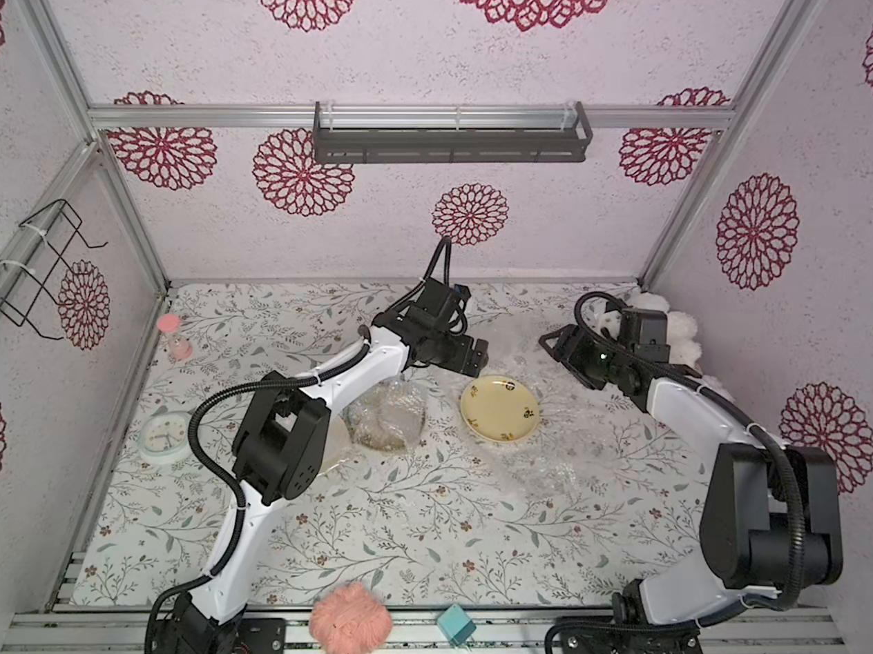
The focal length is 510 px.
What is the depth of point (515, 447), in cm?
96.4
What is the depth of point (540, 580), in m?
0.817
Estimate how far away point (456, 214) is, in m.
1.151
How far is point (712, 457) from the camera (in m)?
0.533
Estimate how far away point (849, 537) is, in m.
0.753
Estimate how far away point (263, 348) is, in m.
1.115
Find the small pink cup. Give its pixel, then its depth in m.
(181, 350), 1.089 m
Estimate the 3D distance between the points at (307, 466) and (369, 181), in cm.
68.7
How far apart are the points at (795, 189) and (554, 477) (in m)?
0.626
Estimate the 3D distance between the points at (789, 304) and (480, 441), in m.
0.570
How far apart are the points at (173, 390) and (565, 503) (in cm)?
78.3
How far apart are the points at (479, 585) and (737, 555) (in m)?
0.439
